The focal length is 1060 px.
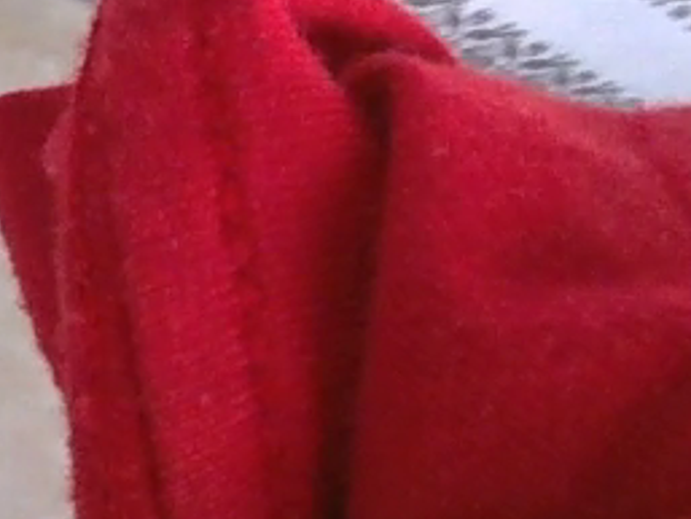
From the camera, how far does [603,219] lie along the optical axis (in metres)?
0.069

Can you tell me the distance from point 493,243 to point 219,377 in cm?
1.9

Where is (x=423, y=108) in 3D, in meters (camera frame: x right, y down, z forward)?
(0.005, -0.010, 0.070)

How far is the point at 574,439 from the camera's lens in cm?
6.2

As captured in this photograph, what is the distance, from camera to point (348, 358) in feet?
0.225

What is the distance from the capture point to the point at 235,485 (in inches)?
2.47

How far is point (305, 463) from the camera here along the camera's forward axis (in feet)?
0.217

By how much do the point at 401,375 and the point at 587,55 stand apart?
26.96 inches

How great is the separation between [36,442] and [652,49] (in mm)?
504

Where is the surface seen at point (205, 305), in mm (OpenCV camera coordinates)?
(-8, 3, 63)

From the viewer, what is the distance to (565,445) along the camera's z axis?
2.43 inches

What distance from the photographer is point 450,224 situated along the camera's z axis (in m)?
0.067

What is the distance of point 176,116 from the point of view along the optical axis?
0.210 feet

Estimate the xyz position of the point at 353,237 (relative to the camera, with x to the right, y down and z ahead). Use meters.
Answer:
(0.000, -0.001, 0.070)

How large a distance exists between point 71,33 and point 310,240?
494 millimetres

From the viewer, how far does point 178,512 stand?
6.1 centimetres
